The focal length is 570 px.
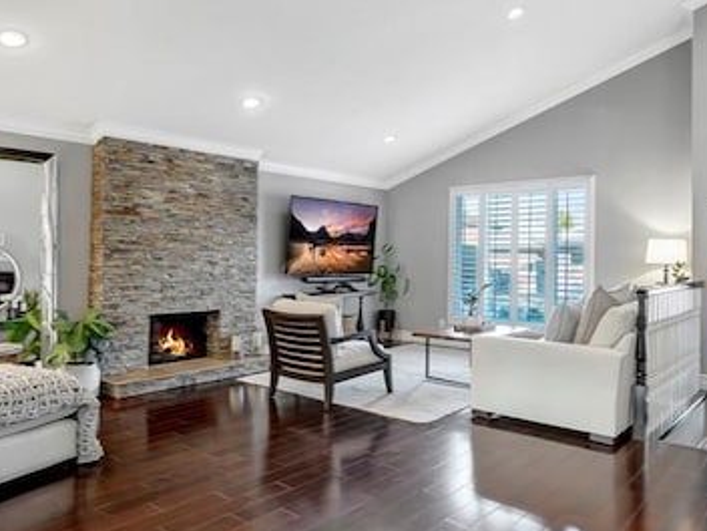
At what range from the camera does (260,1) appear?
420 centimetres

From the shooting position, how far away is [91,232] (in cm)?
562

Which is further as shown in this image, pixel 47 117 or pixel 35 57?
pixel 47 117

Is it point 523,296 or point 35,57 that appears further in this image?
point 523,296

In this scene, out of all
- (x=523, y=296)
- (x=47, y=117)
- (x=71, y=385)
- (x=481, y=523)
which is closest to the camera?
(x=481, y=523)

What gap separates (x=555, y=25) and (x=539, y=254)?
3.05 metres

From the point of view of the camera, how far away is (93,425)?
140 inches

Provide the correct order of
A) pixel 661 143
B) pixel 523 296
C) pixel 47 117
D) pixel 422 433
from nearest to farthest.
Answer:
pixel 422 433
pixel 47 117
pixel 661 143
pixel 523 296

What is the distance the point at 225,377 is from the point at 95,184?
2354 mm

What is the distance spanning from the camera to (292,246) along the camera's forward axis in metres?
7.48

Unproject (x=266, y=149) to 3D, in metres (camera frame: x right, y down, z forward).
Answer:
(-1.06, -1.39, 6.89)

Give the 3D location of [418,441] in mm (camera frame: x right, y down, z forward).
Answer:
(463, 1254, 4059)

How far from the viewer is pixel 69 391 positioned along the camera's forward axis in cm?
344

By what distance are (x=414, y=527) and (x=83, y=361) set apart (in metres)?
3.63

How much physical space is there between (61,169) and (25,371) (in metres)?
2.68

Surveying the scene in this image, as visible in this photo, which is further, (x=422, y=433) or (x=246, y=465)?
(x=422, y=433)

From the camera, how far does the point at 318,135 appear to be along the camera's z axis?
6.81 m

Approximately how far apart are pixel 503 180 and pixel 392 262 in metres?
2.18

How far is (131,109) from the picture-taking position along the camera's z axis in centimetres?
535

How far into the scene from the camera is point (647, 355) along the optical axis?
4110 millimetres

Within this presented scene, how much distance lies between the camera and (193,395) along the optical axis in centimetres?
536

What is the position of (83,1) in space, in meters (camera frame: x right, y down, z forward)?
(-1.81, -1.76, 3.82)

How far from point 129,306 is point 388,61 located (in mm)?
3498
